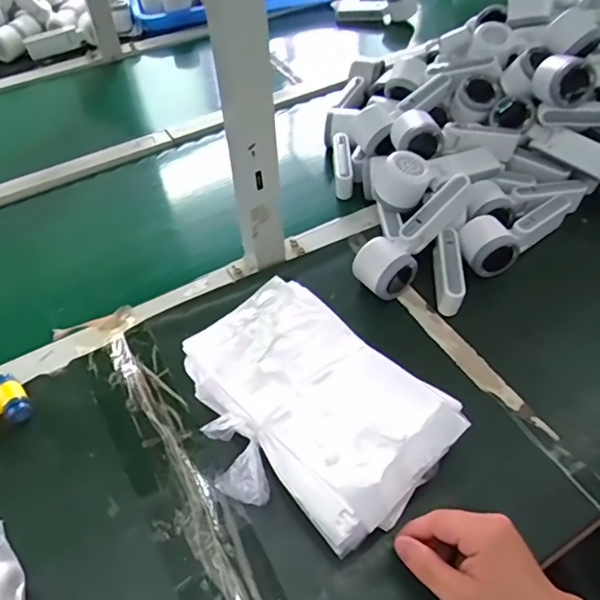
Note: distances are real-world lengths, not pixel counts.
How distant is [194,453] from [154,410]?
0.066 m

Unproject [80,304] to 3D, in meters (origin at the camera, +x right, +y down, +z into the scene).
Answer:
(-0.271, 0.005, 0.651)

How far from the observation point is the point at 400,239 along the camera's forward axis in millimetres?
621

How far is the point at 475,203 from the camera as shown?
25.85 inches

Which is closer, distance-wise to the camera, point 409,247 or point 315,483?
point 315,483

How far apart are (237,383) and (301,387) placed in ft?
0.194

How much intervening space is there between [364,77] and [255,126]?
18.56 inches

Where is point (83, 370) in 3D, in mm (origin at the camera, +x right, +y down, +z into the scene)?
(-236, 77, 578)

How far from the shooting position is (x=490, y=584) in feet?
1.253

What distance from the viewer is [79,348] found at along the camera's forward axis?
59.7 centimetres

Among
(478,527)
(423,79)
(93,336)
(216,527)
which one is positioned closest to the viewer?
(478,527)

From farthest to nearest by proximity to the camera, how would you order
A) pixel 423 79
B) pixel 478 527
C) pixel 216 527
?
pixel 423 79, pixel 216 527, pixel 478 527

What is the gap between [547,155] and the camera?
70.3 cm

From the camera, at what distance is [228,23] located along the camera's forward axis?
436 millimetres

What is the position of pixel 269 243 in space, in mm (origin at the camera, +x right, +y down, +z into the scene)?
(-36, -66, 624)

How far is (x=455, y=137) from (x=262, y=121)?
0.988 ft

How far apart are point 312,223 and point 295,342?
0.336m

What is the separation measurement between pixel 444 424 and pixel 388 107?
18.87 inches

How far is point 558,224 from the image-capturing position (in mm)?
682

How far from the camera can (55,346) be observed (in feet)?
1.974

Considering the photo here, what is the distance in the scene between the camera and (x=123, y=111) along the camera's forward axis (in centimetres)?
121.0

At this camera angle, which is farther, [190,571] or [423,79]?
[423,79]

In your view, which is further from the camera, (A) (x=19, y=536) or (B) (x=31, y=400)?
(B) (x=31, y=400)
